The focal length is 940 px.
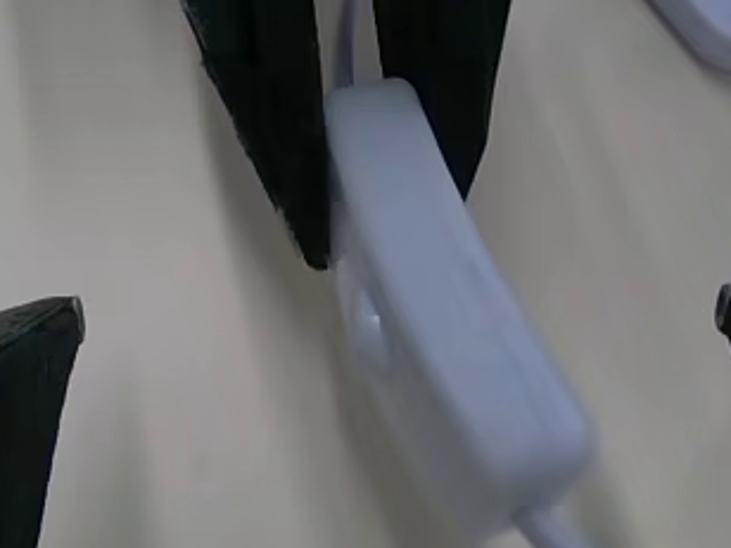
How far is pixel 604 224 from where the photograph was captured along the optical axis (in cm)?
19.8

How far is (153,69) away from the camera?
0.592ft

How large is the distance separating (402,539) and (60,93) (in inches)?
4.06

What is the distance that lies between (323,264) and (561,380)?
0.139 feet

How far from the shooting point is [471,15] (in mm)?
125

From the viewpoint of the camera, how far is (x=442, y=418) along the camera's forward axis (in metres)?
0.10

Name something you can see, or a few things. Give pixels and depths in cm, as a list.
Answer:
- switch (447, 326): 10.1 cm

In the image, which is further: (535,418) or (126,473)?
(126,473)

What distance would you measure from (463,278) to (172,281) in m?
0.08

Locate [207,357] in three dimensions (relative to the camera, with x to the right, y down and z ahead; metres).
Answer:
(-0.028, 0.015, 0.165)

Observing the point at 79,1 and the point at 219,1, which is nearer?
the point at 219,1

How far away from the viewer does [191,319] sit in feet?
0.55

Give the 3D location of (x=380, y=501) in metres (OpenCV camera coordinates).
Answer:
(0.003, 0.040, 0.166)

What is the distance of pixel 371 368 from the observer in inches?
4.61

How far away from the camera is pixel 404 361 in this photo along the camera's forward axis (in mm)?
105

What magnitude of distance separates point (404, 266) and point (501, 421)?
21 millimetres

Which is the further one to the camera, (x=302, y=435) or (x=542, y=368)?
(x=302, y=435)

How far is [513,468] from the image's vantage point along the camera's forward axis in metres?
0.10
